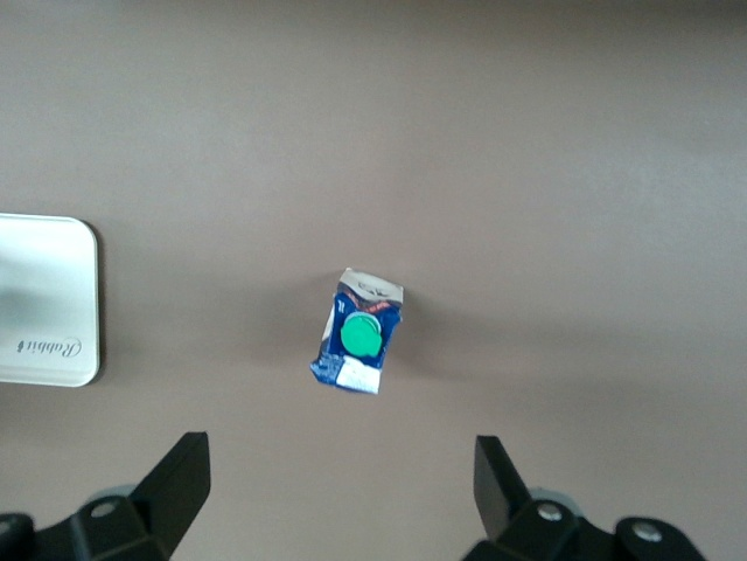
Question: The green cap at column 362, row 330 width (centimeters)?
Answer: ~3.2 cm

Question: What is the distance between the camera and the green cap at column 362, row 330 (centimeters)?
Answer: ~36.9 cm

